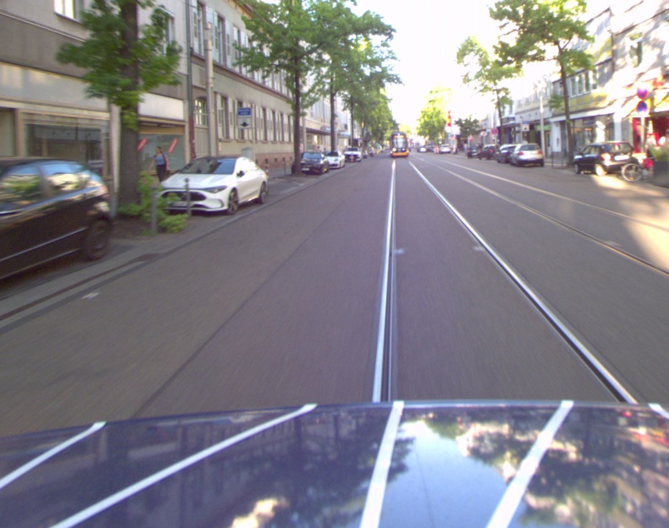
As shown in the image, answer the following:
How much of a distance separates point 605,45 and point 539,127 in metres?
12.3

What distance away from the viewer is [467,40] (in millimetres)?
38002

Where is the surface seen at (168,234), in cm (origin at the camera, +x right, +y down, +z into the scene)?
(-315, -68, 1039)

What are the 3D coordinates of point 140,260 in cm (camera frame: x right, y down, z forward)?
(-315, -16, 902)

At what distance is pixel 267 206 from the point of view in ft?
51.4

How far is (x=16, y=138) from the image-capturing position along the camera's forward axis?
43.7 ft

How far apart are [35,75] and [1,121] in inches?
59.8

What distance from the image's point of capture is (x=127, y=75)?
32.8 feet

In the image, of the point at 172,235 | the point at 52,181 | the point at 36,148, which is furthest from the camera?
the point at 36,148

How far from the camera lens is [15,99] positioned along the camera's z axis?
43.3 feet

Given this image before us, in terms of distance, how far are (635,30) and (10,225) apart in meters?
29.2

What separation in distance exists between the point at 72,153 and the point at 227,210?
8422mm

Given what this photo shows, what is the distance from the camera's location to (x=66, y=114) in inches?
594

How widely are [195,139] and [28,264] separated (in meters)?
18.5

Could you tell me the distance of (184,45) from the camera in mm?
22042

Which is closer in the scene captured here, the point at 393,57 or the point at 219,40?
the point at 219,40

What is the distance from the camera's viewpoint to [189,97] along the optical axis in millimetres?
22918

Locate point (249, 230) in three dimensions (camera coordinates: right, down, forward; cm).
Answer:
(-175, -80, 1119)

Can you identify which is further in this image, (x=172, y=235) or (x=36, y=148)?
(x=36, y=148)

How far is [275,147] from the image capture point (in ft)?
129

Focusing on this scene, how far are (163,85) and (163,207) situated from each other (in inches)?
97.9

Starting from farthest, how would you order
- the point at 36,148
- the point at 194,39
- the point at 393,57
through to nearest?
the point at 393,57 > the point at 194,39 > the point at 36,148

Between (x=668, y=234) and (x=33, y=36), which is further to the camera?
(x=33, y=36)
